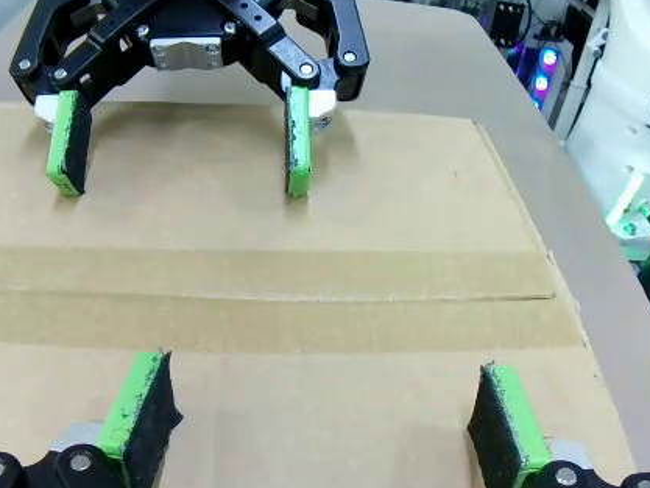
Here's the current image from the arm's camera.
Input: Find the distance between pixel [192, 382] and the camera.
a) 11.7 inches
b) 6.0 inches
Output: b) 6.0 inches
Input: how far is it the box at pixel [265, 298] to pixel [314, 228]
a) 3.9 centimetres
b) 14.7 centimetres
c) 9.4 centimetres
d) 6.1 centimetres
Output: a) 3.9 centimetres
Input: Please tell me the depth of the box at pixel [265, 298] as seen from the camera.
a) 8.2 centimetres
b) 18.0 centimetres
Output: b) 18.0 centimetres
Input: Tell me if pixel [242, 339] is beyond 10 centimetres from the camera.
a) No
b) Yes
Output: b) Yes
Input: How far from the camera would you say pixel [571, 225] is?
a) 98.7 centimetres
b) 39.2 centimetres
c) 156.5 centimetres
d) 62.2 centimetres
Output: b) 39.2 centimetres
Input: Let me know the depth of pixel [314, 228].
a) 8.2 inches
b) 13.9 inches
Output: a) 8.2 inches
